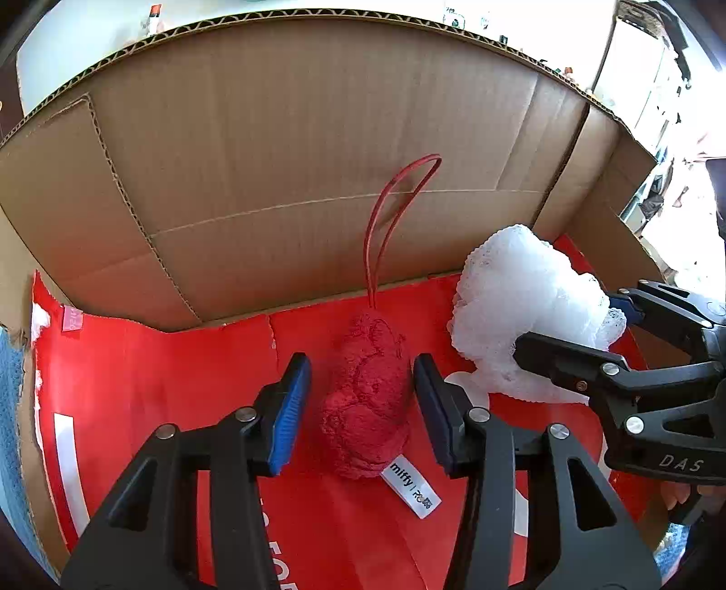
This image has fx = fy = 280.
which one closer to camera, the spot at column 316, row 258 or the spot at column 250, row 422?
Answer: The spot at column 250, row 422
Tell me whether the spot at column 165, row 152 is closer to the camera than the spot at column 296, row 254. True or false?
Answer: True
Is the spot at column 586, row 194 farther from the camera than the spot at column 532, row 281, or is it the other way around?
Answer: The spot at column 586, row 194
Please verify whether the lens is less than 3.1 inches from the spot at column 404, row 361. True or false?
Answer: False
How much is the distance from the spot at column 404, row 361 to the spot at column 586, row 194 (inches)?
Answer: Roughly 7.2 inches
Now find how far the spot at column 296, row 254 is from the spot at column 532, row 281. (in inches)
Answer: Roughly 4.0 inches
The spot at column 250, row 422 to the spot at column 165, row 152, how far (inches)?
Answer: Roughly 3.3 inches
